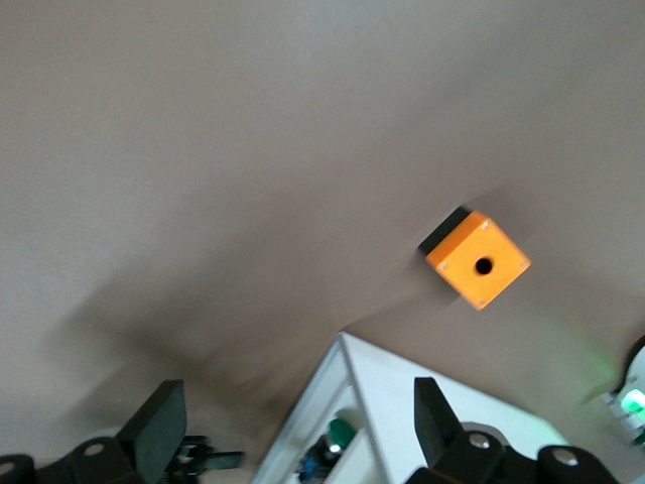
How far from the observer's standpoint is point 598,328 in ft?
1.732

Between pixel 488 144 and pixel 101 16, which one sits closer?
pixel 101 16

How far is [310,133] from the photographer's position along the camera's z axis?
408 mm

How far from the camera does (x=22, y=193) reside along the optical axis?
40.0 centimetres

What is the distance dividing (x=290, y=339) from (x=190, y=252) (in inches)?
6.35

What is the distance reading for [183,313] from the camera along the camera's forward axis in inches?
18.19

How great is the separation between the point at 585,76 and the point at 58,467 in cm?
52.6

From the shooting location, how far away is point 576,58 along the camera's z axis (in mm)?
407

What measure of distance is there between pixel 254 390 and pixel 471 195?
14.33 inches

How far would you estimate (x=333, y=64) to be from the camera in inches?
15.22

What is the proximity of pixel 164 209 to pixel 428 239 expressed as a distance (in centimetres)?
29.8

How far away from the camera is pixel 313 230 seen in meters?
0.443

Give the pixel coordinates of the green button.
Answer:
(342, 435)

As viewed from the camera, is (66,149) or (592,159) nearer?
(66,149)

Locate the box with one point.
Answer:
(476, 258)

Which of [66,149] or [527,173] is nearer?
[66,149]

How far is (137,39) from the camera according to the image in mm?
364

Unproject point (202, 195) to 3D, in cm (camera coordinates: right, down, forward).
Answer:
(-13.2, -5.2, 41.8)

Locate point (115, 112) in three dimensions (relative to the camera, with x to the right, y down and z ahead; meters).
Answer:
(-0.207, -0.130, 0.383)
